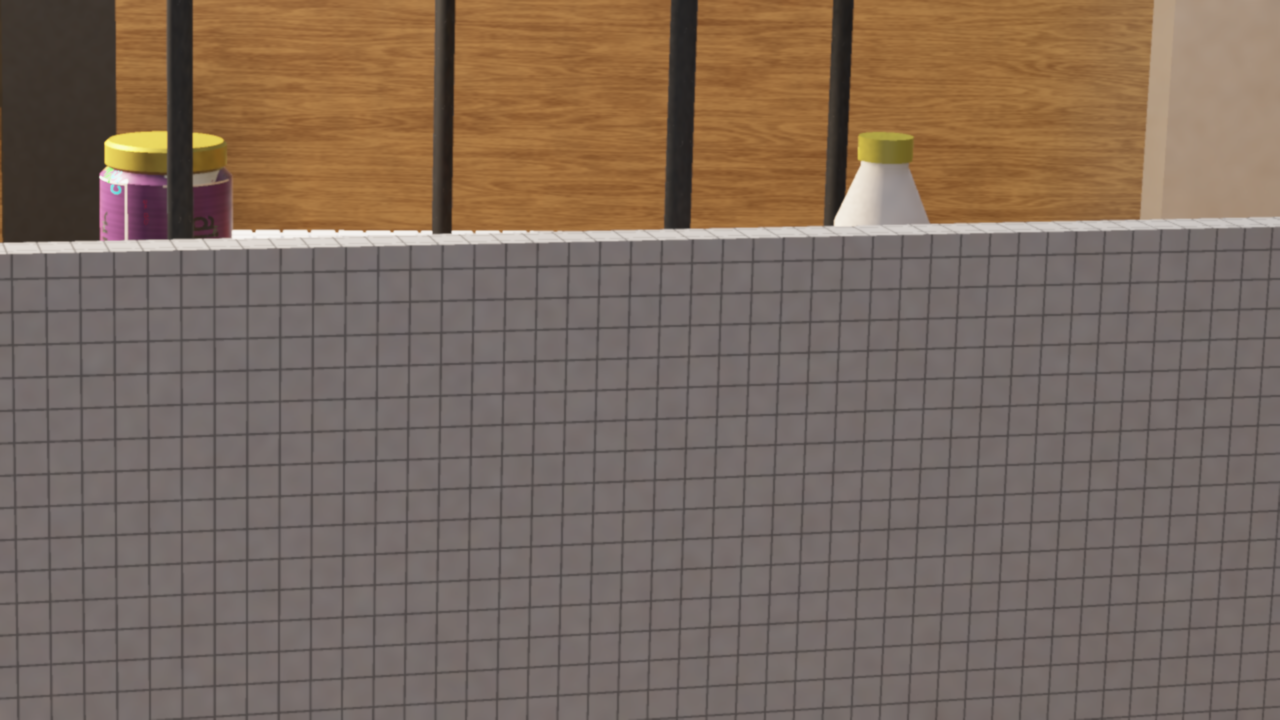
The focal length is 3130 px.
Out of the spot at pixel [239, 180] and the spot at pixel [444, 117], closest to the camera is the spot at pixel [444, 117].
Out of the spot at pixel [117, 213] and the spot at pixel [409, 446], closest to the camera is the spot at pixel [409, 446].
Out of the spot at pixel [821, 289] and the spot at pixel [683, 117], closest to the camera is the spot at pixel [821, 289].
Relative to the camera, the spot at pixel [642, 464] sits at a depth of 1.15 m.
